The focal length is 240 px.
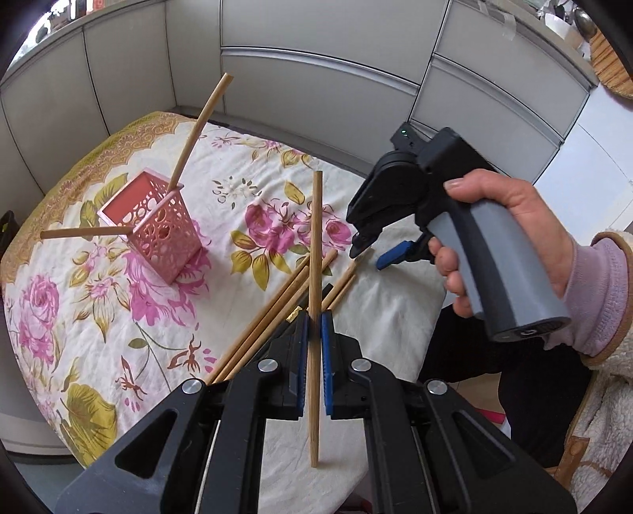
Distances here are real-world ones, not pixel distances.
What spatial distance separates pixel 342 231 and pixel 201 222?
0.622 feet

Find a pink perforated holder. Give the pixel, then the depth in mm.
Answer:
[154, 229], 191 mm

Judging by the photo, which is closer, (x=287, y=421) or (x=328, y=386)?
(x=328, y=386)

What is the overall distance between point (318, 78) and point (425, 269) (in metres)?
0.659

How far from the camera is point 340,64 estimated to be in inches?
21.13

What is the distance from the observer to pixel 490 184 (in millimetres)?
119

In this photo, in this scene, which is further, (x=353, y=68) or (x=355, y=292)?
(x=353, y=68)

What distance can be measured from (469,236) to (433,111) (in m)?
0.605

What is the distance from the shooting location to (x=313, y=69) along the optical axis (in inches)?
22.99

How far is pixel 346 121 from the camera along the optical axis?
2.256 ft

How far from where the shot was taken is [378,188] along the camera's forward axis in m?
0.173

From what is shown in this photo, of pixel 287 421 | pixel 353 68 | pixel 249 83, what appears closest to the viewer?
pixel 287 421

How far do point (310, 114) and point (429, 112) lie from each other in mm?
395

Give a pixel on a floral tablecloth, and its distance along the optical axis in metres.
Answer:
(119, 316), 0.216 metres

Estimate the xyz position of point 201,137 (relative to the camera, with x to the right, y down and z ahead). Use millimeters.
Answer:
(-231, -242, 404)

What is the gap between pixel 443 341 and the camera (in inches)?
15.18

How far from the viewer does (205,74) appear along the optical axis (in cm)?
73.1

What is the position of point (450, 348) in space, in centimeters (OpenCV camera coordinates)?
(23.9, 16.2, 37.0)

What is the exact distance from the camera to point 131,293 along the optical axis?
0.233m
